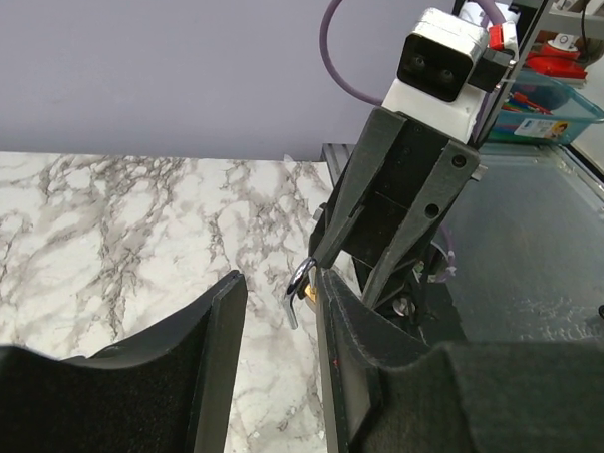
1. So is point <162, 276> further from the camera than 20 centimetres, would you say?
yes
2. So is point <442, 351> further from the camera than 2 centimetres, would you say?
yes
3. So is point <14, 268> further from the camera than 110 centimetres, would you say?
no
4. So is point <517, 213> further from the camera than 31 centimetres, would you say?
yes
5. So is point <552, 110> further from the camera than 49 centimetres, would you say?
yes
6. So is point <487, 213> further from the camera than 90 centimetres, would you say?
no
7. distance camera point <336, 15>
Report lengths in cm. A rough figure will do.
about 63 centimetres
